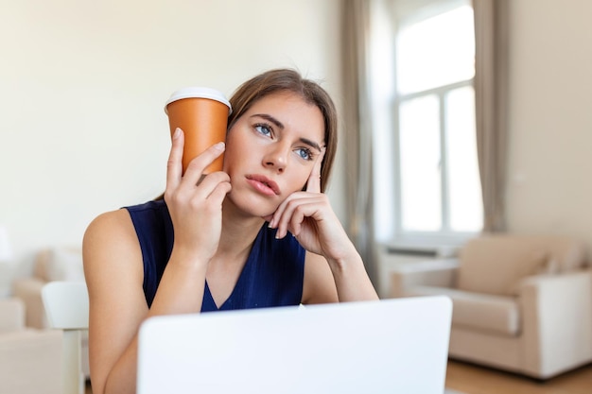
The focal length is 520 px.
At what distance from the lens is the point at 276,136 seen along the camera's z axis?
101 centimetres

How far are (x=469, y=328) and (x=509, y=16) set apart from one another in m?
2.68

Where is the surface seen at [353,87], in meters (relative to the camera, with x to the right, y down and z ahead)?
(0.65, -1.24, 5.87)

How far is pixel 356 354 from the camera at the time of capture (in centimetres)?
51

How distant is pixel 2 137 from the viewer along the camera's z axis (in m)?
3.95

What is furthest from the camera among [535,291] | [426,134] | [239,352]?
[426,134]

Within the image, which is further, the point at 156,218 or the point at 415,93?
the point at 415,93

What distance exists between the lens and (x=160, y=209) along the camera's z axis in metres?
1.07

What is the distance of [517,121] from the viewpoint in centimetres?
438

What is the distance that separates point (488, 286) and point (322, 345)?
374cm

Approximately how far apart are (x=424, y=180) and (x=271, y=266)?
4.57 m

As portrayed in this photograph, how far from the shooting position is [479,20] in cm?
453

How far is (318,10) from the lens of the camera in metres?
5.98

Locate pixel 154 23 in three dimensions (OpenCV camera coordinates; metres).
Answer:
(-1.29, -1.59, 4.76)

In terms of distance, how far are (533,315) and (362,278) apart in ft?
8.11

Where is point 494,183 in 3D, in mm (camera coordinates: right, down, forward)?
(1684, -113, 4418)

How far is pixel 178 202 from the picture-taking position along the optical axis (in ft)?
2.54

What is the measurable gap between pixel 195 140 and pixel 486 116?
161 inches

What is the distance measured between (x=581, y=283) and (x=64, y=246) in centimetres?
381

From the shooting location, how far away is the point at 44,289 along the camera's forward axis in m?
1.14

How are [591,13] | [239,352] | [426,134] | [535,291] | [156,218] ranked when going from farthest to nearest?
[426,134] → [591,13] → [535,291] → [156,218] → [239,352]

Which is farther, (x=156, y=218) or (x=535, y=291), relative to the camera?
(x=535, y=291)

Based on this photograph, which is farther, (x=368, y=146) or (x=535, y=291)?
(x=368, y=146)
